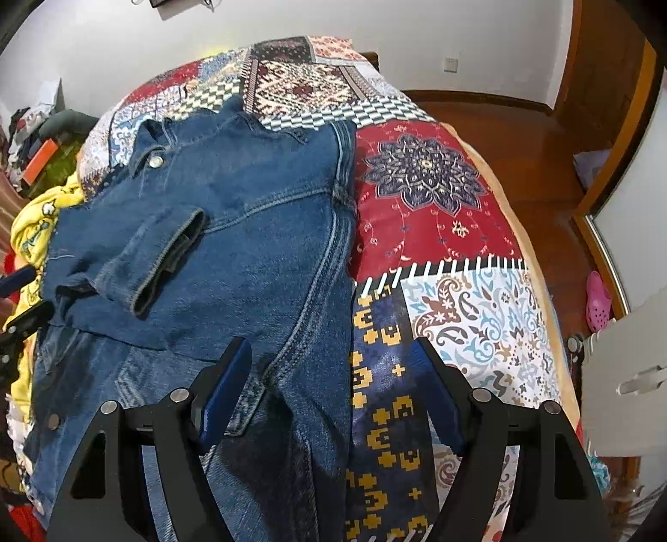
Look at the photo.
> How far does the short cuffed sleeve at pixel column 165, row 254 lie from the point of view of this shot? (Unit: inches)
6.6 inches.
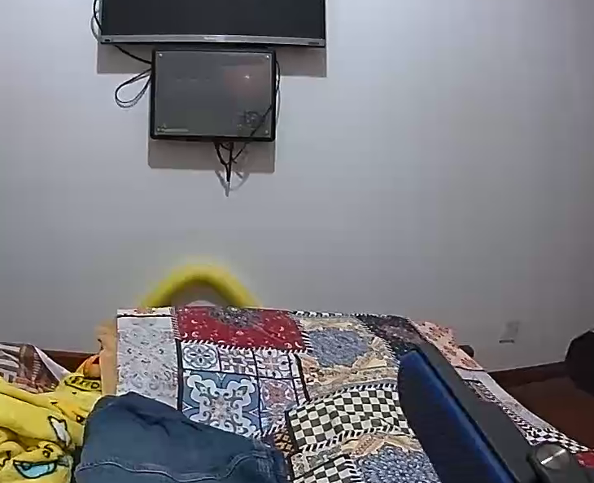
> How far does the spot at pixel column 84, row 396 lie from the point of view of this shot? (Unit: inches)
26.7 inches.
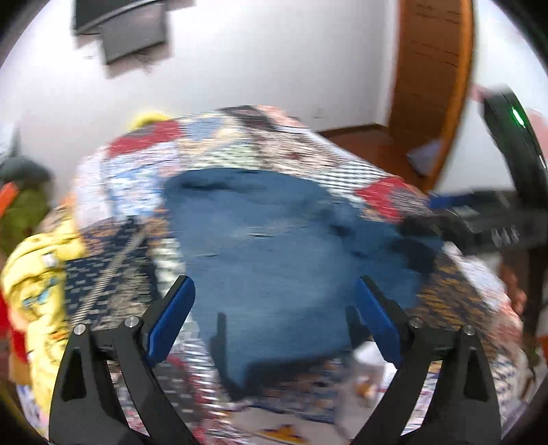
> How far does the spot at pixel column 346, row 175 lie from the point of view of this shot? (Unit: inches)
17.7 inches.
